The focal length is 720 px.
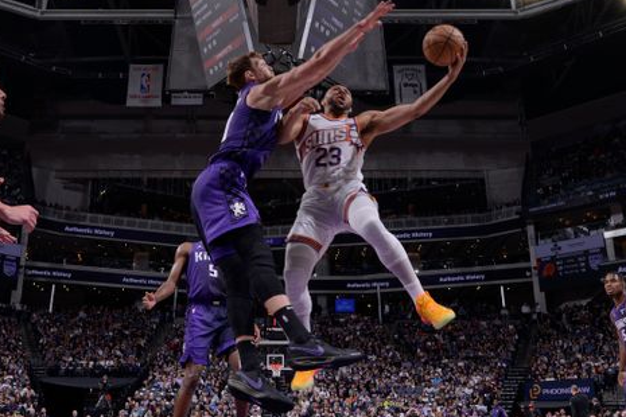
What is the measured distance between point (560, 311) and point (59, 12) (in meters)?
25.1

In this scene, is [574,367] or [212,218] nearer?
[212,218]

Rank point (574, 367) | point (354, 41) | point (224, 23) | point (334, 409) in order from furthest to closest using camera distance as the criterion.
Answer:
point (574, 367) → point (334, 409) → point (224, 23) → point (354, 41)

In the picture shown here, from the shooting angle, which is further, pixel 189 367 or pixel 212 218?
pixel 189 367

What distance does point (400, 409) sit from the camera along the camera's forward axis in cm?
2379

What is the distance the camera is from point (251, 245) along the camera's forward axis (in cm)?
411

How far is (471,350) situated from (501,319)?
2931 millimetres

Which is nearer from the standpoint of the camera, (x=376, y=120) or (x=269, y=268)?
(x=269, y=268)

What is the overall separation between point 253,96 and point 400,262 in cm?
166

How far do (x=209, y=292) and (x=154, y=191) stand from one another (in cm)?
3259

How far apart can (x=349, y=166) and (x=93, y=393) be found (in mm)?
26660

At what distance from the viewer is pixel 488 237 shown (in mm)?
34134

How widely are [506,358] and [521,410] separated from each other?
3533 millimetres

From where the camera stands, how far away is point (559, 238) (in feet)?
104

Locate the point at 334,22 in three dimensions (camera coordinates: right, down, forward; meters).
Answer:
(0.38, -3.28, 12.53)

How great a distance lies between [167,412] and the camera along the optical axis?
2109 cm

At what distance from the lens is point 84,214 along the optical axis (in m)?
32.9

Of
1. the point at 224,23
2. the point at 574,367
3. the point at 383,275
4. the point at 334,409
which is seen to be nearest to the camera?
the point at 224,23

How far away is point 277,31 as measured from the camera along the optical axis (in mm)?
13175

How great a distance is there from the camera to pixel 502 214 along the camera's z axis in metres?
34.0

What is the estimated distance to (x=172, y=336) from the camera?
3039cm

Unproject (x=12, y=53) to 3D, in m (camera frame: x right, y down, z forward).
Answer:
(-12.20, -6.31, 28.30)

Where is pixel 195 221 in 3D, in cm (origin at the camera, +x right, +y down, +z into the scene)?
(-73, 8, 446)
